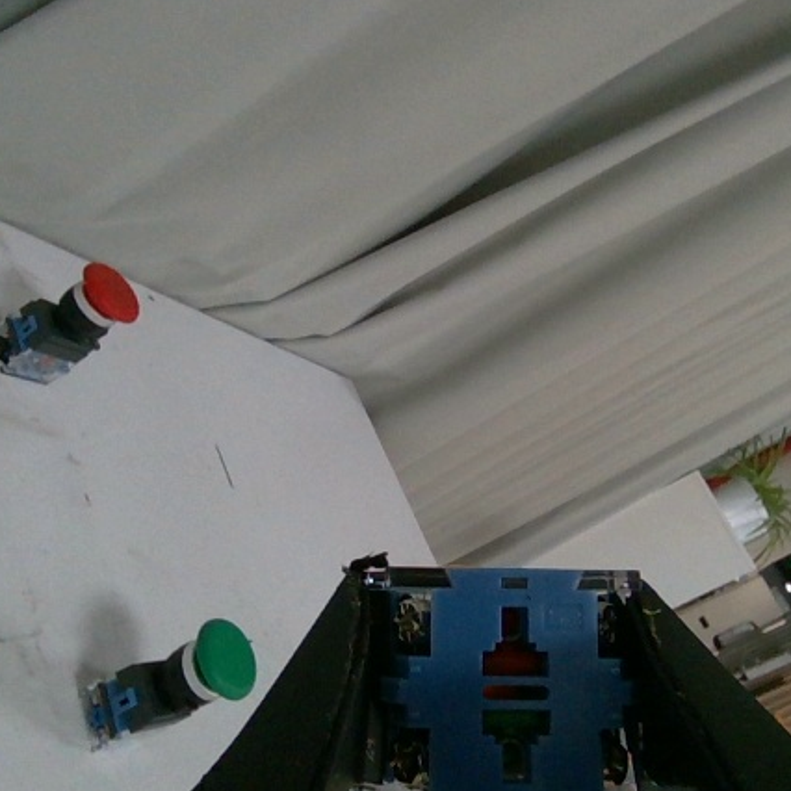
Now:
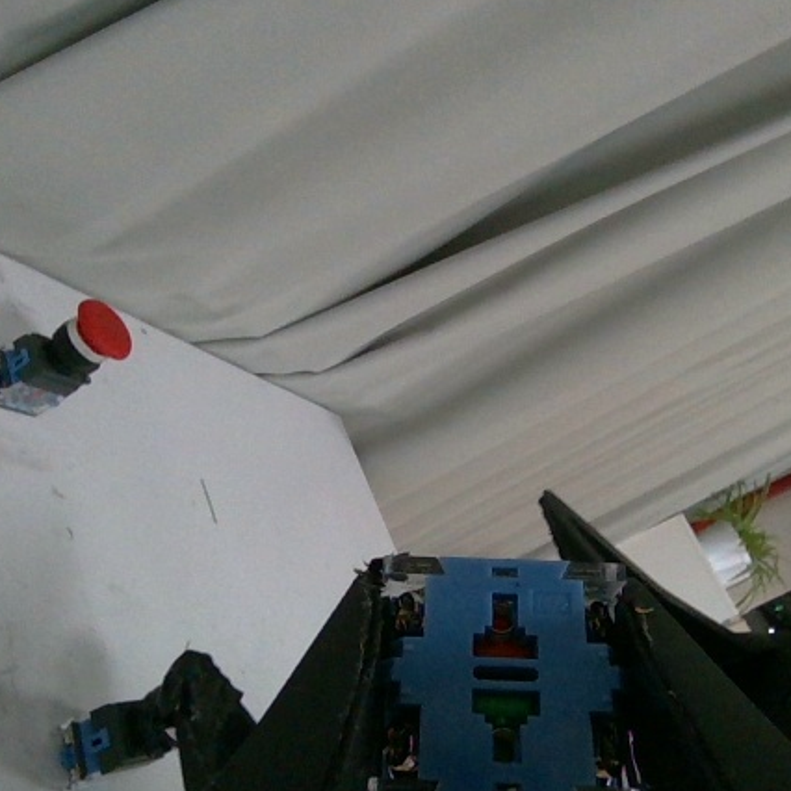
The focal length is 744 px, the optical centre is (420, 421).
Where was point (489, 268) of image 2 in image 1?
[497, 222]
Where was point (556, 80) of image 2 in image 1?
[562, 20]
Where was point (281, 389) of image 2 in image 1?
[292, 354]
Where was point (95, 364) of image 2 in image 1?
[104, 329]
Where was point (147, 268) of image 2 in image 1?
[151, 232]
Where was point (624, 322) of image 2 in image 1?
[636, 275]
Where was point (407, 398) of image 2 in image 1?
[418, 360]
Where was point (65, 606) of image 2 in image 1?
[86, 571]
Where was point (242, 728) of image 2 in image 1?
moved
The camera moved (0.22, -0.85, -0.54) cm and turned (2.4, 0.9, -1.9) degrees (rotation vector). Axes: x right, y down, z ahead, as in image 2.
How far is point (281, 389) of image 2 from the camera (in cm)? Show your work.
Match in image 1: (292, 354)
Lens distortion: small
With the camera's turn undone = (292, 354) rotated by (-2.4, -0.9, 1.9) degrees = (282, 381)
Disparity in y = 381 - 389 = -8 px, too small to triangulate
Depth ≈ 81.6 cm
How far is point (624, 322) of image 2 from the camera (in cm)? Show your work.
Match in image 1: (636, 275)
Lens distortion: small
With the camera's turn undone = (636, 275) rotated by (-2.4, -0.9, 1.9) degrees = (626, 315)
Disparity in y = 315 - 322 = -7 px, too small to triangulate
Depth ≈ 87.5 cm
